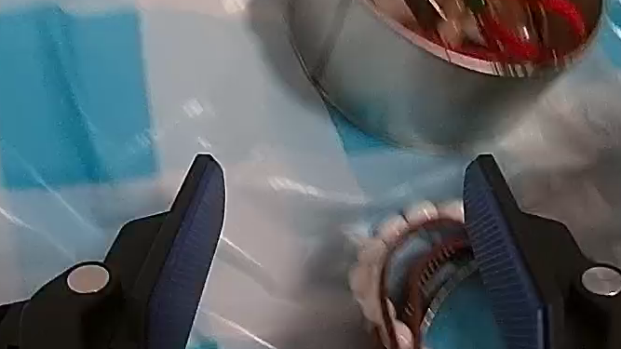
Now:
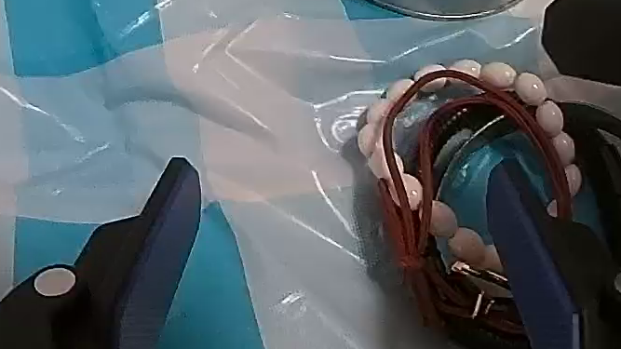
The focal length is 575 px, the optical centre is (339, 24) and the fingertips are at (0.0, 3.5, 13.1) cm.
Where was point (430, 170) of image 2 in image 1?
[421, 315]
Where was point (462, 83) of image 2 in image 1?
[452, 228]
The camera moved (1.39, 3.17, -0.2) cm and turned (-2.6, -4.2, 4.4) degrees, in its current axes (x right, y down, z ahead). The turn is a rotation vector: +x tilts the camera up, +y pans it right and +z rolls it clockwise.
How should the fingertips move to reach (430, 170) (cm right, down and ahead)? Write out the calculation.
Same point in image 1: (421, 315)
Lens distortion: too large to triangulate
Depth ≈ 13.9 cm
Right of the camera = (x - centre x) · depth / focal length = (430 - 339) · 13.9 / 575 = 2.2 cm
Down from the camera = (y - centre y) · depth / focal length = (170 - 24) · 13.9 / 575 = 3.5 cm
Offset = (right, down, depth) - fingertips = (2.2, 3.5, 13.9) - (0.0, 3.5, 13.1) = (2.2, 0.0, 0.8) cm
Between the fingers? maybe
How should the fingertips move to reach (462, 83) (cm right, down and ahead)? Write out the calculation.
Same point in image 1: (452, 228)
Lens distortion: too large to triangulate
Depth ≈ 16.0 cm
Right of the camera = (x - centre x) · depth / focal length = (462 - 339) · 16.0 / 575 = 3.4 cm
Down from the camera = (y - centre y) · depth / focal length = (83 - 24) · 16.0 / 575 = 1.6 cm
Offset = (right, down, depth) - fingertips = (3.4, 1.6, 16.0) - (0.0, 3.5, 13.1) = (3.4, -1.9, 2.9) cm
Between the fingers? no
